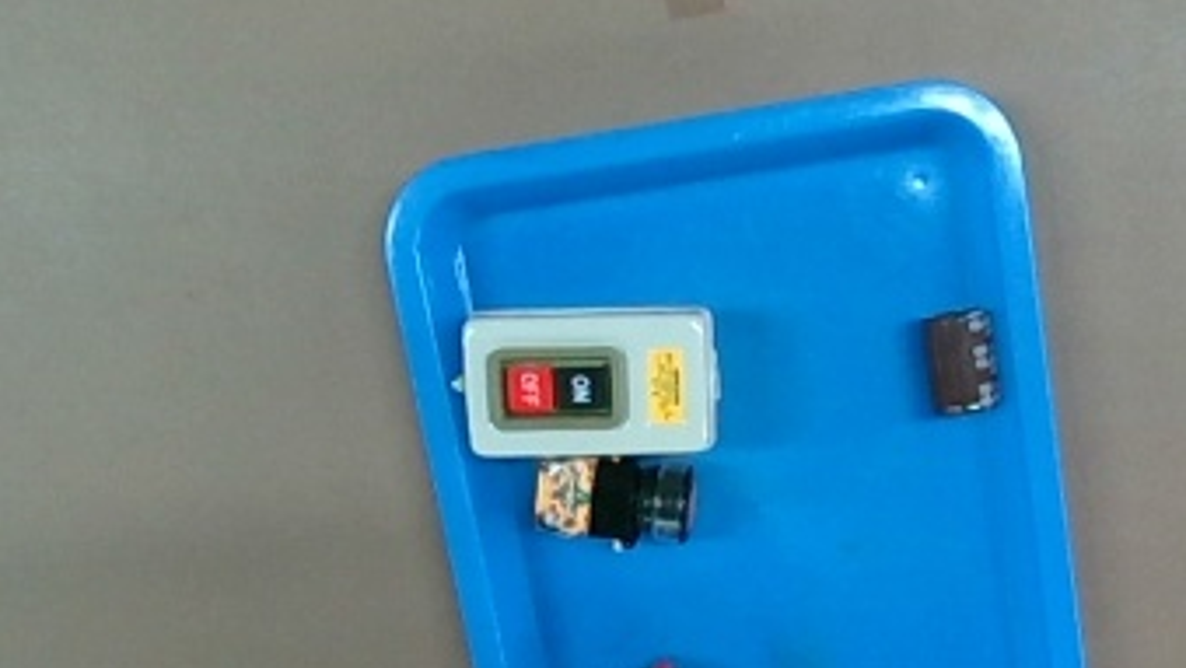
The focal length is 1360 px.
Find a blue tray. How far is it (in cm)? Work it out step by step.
Location: (869, 592)
Endpoints: (448, 543), (1053, 446)
Apparent size = √((1053 − 448)² + (543 − 446)²) = 613 px
Real size ≈ 26.2 cm
Distance = focal length × real size / apparent size = 1360 × 26.2 / 613 = 58.1 cm
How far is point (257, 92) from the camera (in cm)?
56.7
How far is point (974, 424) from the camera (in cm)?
60.2
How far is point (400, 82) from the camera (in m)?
0.567
